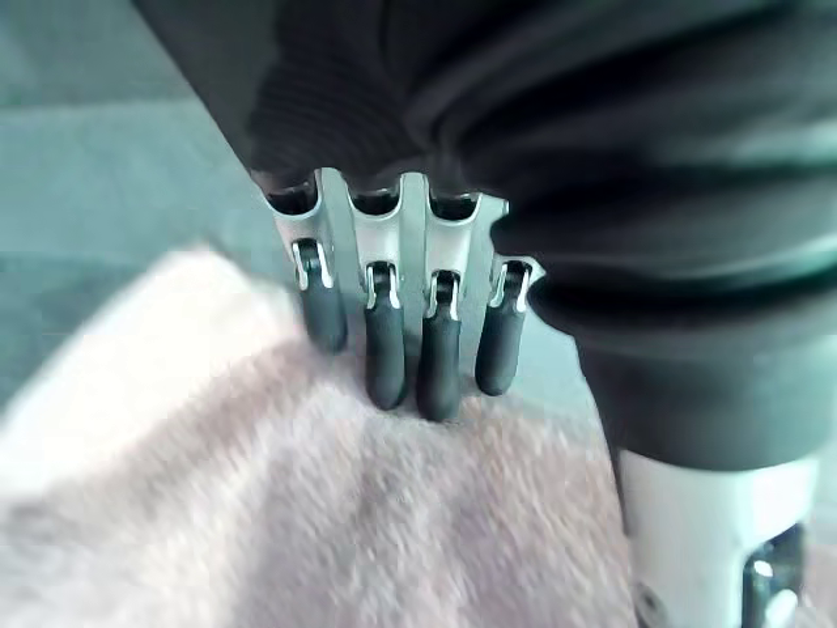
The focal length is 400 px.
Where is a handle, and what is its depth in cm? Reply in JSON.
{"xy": [385, 313], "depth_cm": 14.0}
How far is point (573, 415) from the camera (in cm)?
12.4
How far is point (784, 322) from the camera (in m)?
0.047
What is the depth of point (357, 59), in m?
0.065
